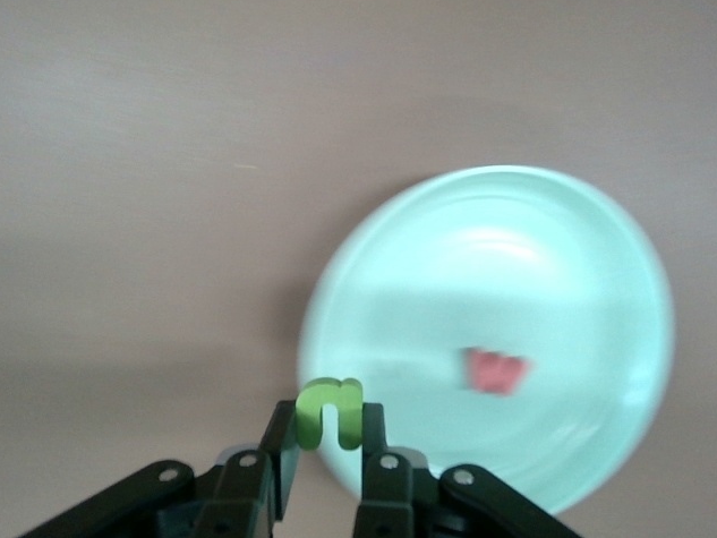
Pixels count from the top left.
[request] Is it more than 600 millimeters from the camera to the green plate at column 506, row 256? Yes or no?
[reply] no
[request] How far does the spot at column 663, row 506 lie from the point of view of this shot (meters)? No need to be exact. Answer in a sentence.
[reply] The estimated depth of the spot at column 663, row 506 from the camera is 0.28 meters.
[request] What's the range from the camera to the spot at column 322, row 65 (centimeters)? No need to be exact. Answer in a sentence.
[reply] From the viewpoint of this photo, the spot at column 322, row 65 is 22 centimeters away.
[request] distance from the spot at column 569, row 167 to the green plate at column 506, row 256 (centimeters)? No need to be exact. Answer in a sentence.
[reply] The Euclidean distance from the spot at column 569, row 167 to the green plate at column 506, row 256 measures 6 centimeters.
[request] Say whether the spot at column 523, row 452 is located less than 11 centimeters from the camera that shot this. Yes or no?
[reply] no
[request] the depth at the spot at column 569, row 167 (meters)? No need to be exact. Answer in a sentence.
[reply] The depth of the spot at column 569, row 167 is 0.25 meters.
